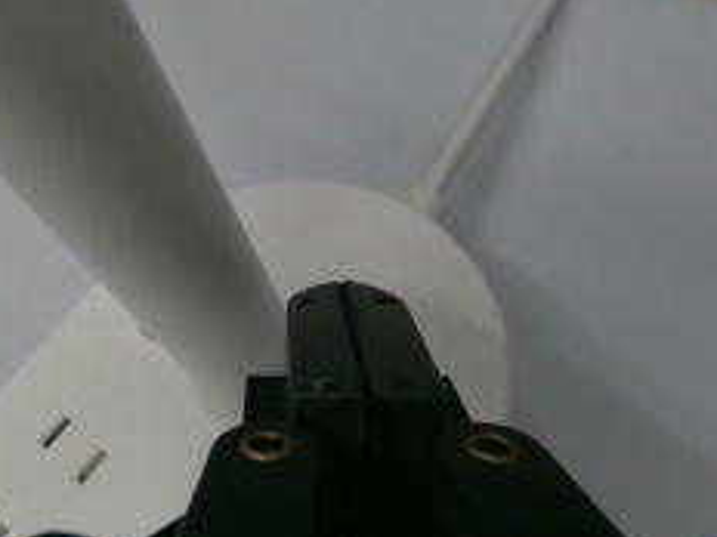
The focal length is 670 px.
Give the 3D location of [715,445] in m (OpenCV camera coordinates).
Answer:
(0.073, 0.037, 0.149)

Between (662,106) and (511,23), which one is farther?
(511,23)

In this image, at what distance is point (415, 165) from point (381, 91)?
0.107 ft

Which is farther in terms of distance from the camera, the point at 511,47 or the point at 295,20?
the point at 295,20

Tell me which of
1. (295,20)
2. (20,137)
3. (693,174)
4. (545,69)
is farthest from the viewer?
(295,20)

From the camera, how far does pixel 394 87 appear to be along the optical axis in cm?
21.5

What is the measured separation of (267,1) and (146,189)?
0.636 feet

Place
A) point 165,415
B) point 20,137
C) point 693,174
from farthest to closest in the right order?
1. point 693,174
2. point 165,415
3. point 20,137

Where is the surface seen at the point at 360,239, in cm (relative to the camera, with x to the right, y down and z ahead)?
(0.0, -0.7, 15.3)

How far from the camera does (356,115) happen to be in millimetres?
212

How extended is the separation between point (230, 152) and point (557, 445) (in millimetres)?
128

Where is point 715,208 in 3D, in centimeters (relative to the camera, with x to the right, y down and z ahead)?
(8.7, -1.5, 17.7)

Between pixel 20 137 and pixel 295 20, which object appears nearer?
pixel 20 137

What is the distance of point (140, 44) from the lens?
0.226ft

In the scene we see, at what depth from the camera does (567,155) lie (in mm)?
192

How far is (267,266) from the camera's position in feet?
0.499

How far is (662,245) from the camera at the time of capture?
0.174m

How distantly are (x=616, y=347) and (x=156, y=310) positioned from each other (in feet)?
0.368

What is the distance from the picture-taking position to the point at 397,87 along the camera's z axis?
21.5cm

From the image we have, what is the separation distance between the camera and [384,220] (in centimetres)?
15.4

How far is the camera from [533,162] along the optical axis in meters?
0.193

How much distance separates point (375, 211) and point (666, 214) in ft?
0.248

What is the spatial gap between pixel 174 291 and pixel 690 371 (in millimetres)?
120
